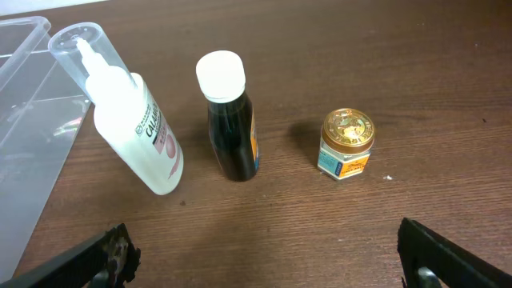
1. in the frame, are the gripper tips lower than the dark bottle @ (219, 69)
yes
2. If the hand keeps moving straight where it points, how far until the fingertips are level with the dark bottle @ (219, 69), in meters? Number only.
0.095
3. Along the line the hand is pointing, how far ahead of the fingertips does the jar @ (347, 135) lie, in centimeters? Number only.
10.7
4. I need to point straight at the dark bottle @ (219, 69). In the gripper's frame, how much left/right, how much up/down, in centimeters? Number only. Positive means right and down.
(-2.2, -4.6)
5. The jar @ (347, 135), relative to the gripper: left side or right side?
right
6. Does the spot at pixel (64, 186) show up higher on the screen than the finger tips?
yes
